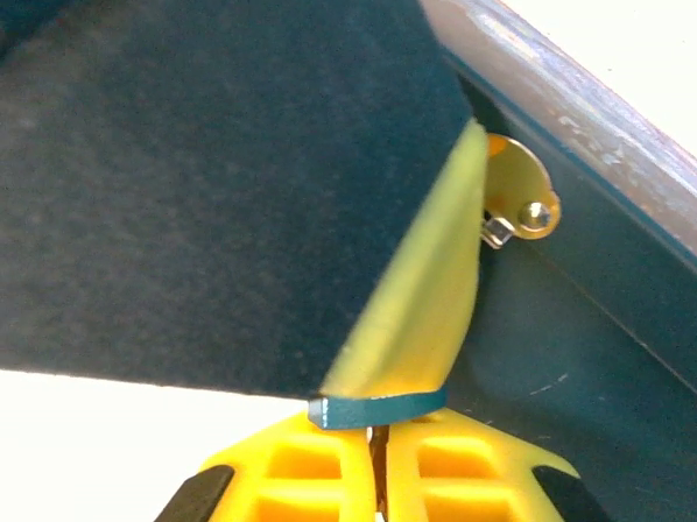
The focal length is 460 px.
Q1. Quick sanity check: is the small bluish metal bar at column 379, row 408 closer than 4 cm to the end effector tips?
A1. yes

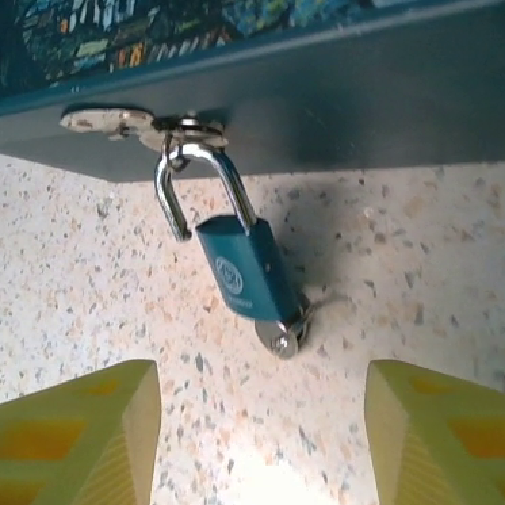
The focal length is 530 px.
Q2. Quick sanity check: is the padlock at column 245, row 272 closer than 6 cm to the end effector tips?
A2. yes

